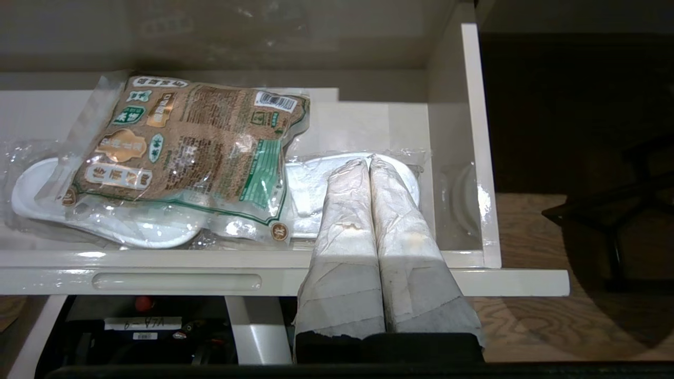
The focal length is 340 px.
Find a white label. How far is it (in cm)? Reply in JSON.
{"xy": [281, 103], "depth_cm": 44.3}
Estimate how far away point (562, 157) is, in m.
0.887
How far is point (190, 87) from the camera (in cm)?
44.5
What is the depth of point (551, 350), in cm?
79.7
